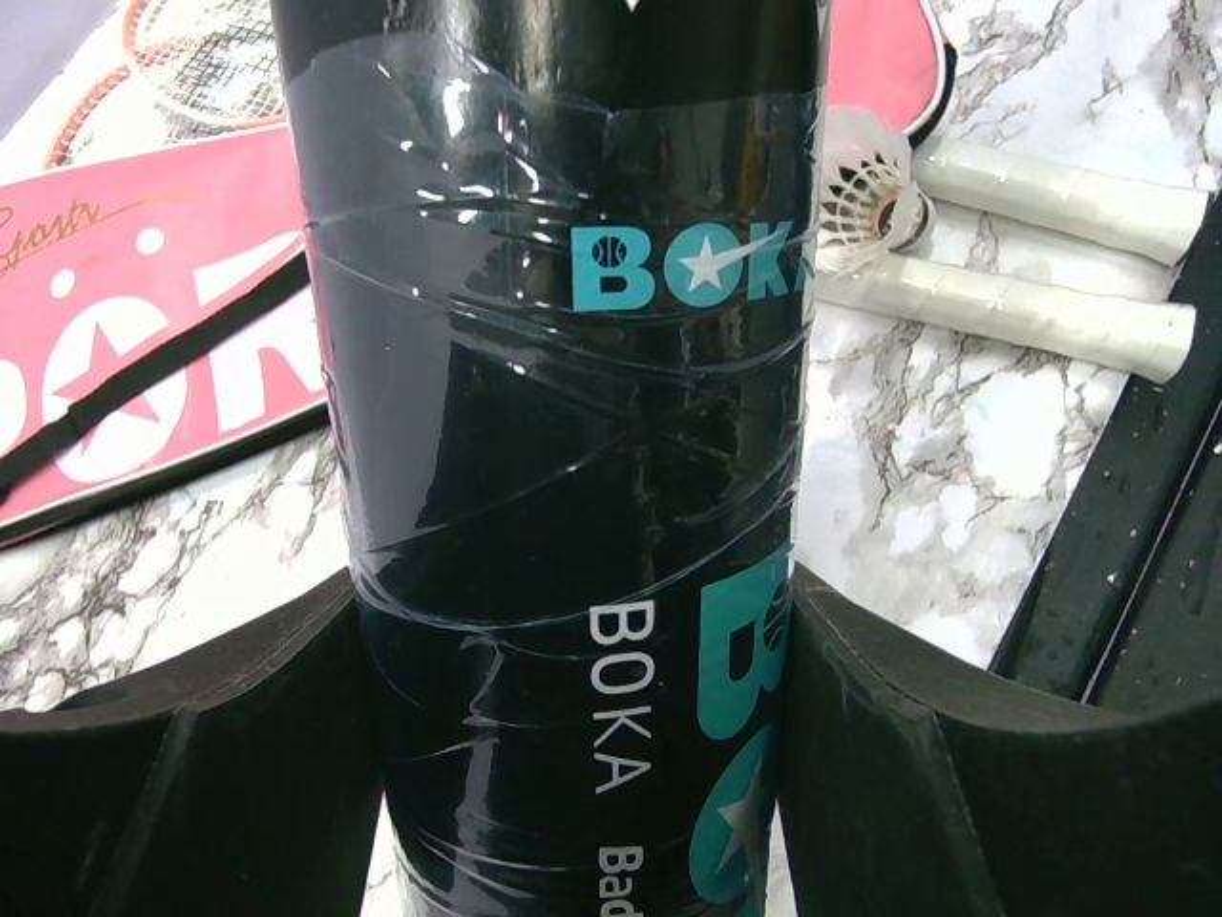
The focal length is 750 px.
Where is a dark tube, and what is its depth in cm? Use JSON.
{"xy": [558, 190], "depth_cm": 7.1}
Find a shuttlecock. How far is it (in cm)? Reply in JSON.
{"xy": [875, 211], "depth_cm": 32.2}
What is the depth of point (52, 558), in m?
0.401
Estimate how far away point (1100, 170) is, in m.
0.333
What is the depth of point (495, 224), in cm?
7.3
